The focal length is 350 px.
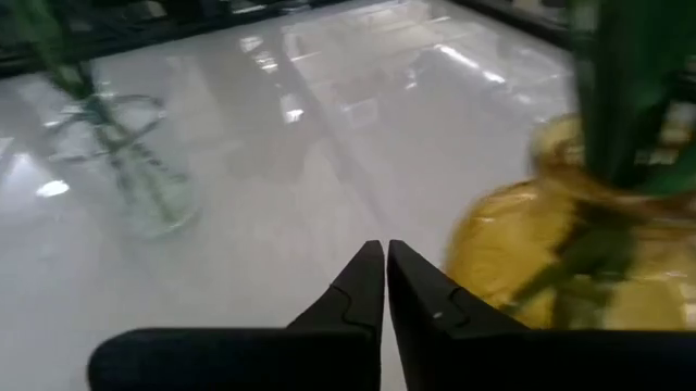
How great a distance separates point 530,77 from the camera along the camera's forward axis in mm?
350

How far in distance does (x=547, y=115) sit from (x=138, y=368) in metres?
0.336

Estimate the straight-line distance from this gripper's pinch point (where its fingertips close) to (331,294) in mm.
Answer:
42

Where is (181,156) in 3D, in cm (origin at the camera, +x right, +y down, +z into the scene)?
(-15.7, -3.7, 32.0)

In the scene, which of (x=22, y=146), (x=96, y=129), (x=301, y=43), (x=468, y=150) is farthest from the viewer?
(x=301, y=43)

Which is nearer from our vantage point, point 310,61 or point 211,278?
point 211,278

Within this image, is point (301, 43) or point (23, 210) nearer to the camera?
point (23, 210)

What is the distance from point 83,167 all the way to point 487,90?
1.288ft

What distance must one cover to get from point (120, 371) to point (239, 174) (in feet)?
0.871

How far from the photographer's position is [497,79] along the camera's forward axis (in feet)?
1.164

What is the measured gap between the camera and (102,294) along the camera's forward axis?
216 mm

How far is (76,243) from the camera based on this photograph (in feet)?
0.825

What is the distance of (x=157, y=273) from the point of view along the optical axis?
22.4 centimetres

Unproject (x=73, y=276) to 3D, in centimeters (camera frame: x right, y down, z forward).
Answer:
(-18.5, 5.2, 22.9)

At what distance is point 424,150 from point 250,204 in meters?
0.142

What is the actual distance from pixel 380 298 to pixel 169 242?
218 millimetres

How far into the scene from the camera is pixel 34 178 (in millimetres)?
323

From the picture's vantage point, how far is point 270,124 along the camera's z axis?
1.128 ft

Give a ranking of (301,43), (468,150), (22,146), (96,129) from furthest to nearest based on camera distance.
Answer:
(301,43) → (22,146) → (468,150) → (96,129)

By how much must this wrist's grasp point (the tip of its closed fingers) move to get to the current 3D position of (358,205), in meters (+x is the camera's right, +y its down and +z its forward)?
(-0.007, -0.013, 0.137)

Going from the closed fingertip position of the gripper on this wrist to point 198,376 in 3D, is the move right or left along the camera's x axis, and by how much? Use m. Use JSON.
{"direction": "left", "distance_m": 0.027}

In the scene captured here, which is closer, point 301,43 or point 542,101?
point 542,101

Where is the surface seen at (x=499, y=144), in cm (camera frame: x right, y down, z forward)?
(11.6, -4.2, 27.8)

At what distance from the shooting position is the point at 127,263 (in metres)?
0.232

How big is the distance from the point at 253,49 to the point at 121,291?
40.0cm

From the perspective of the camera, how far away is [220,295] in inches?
8.09

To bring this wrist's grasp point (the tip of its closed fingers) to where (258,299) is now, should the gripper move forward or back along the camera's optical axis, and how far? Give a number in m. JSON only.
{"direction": "forward", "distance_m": 0.091}
